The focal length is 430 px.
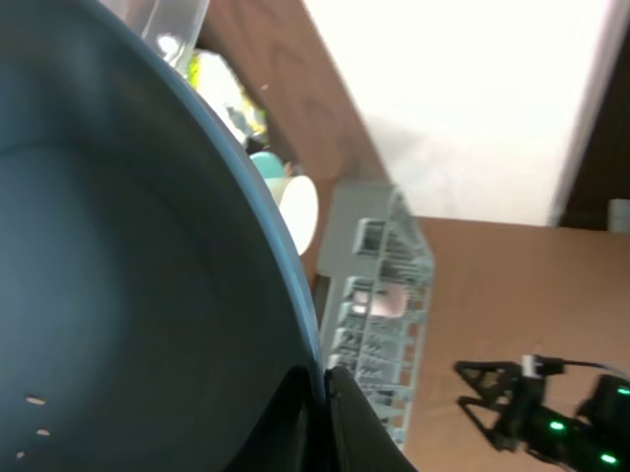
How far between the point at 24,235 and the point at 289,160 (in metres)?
0.45

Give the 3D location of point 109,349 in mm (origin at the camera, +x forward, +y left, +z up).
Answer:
(142, 69, -38)

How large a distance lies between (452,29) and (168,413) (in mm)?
579

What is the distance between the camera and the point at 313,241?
672 mm

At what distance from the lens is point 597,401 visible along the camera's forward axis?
52.1cm

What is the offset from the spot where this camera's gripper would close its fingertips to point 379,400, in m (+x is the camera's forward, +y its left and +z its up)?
(0.871, -0.149, -0.340)

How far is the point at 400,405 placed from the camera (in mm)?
1023

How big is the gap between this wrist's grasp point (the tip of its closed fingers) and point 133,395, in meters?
0.08

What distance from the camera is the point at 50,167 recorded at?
0.430 feet

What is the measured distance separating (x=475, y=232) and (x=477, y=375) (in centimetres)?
63.3

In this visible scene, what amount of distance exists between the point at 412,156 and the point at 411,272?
0.976ft

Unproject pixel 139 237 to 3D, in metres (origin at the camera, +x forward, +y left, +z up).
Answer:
(0.131, 0.054, -0.001)

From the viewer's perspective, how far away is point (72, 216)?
0.14 m

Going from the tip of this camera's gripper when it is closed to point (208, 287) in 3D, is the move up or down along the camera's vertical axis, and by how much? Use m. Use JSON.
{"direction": "up", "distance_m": 0.018}

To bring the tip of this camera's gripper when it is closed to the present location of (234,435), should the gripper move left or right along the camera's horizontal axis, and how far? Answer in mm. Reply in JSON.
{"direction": "left", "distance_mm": 23}

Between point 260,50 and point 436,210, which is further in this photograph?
point 436,210

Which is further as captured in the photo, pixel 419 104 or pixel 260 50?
pixel 419 104

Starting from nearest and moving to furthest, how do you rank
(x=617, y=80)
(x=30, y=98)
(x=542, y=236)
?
(x=30, y=98) < (x=617, y=80) < (x=542, y=236)

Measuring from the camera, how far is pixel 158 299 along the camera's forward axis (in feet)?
0.44

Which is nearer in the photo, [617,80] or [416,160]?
[617,80]

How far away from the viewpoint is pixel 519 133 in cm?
74.7

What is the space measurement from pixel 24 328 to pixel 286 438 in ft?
0.41

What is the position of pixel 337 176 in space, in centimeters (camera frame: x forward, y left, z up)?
(73.1, -3.9, 10.2)

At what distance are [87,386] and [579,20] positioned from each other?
2.030 feet

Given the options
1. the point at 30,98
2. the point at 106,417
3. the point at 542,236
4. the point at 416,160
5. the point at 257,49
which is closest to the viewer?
the point at 30,98

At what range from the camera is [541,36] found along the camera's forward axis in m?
0.54

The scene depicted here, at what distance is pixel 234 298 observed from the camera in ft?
0.40
